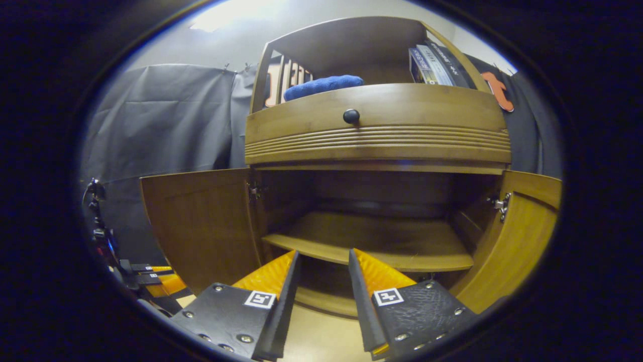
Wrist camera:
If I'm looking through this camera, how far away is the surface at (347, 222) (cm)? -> 50.1
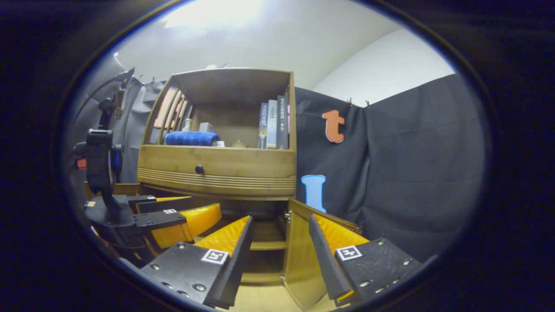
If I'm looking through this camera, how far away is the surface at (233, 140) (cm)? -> 76.3
